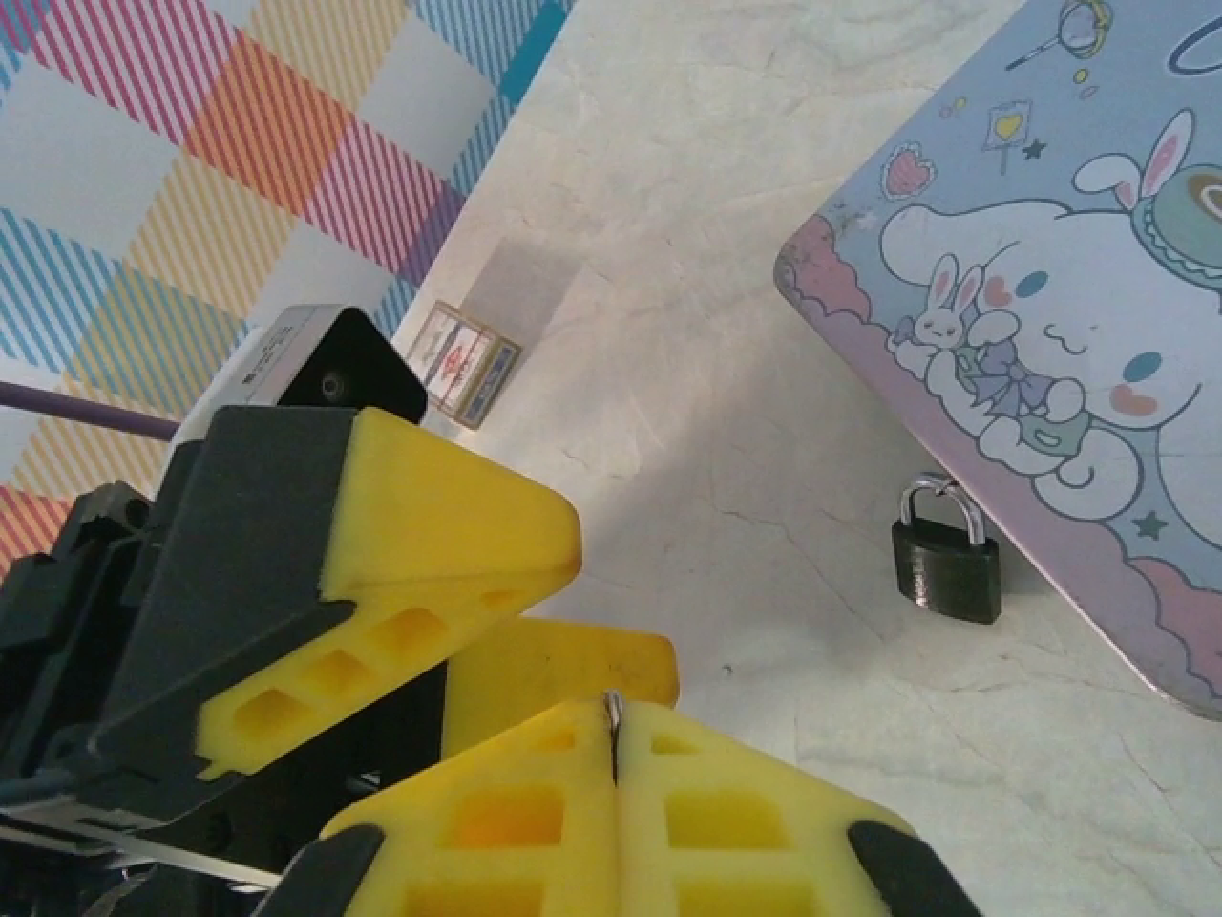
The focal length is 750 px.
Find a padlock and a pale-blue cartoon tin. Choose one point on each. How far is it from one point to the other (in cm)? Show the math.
Padlock: pixel (946, 564), depth ≈ 22.7 cm
Pale-blue cartoon tin: pixel (1070, 325), depth ≈ 18.0 cm
Gap in the image plane ≈ 6.5 cm
Depth gap = 22.7 − 18.0 = 4.7 cm
Total distance = √(gap in the image plane² + depth gap²) = √(6.5² + 4.7²) = 8.0 cm
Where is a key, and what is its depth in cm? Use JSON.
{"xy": [611, 711], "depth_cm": 8.6}
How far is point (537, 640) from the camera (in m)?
0.165
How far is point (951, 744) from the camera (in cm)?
23.4
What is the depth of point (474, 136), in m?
0.619
